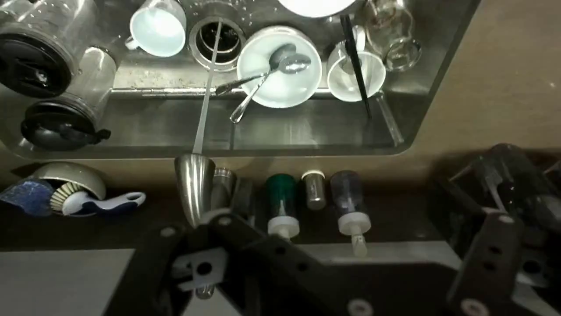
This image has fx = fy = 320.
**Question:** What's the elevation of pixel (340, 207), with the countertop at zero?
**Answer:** about 2.7 in

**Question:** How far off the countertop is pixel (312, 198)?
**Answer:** about 2.3 in

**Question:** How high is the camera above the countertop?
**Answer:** about 15.7 in

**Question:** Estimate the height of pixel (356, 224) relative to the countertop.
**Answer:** about 4.6 in

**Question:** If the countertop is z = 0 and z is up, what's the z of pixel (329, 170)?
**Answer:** about 0.0 in

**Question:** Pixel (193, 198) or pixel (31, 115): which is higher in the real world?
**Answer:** pixel (193, 198)

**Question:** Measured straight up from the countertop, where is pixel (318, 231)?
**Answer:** about 3.2 in

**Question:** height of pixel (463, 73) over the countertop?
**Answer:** about 0.0 in

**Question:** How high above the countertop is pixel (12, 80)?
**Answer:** about 0.8 in

